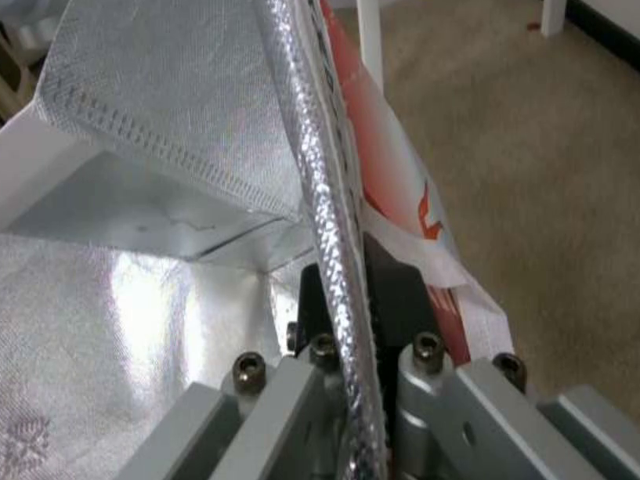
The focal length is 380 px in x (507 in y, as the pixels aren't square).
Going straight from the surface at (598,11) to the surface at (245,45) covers 1.144m.
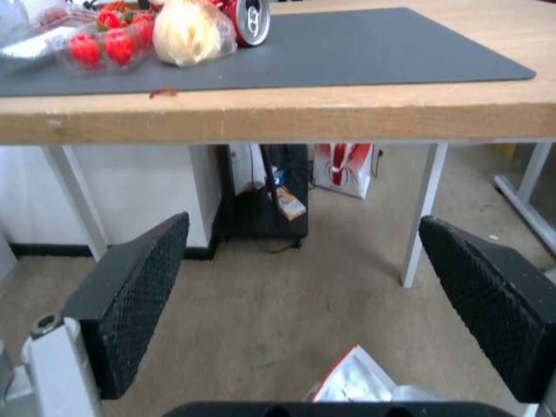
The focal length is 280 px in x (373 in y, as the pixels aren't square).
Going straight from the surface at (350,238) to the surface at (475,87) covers 1.040m.
